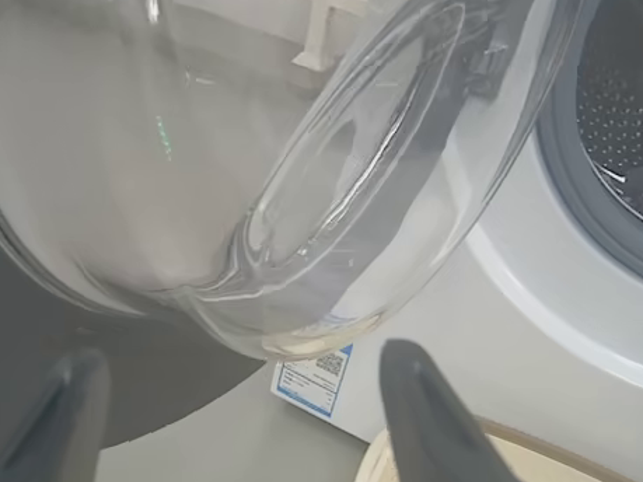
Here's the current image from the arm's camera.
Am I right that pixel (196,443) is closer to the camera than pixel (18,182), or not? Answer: No.
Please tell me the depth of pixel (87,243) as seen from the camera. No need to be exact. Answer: 23 centimetres.
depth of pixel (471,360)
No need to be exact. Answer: 59 centimetres.
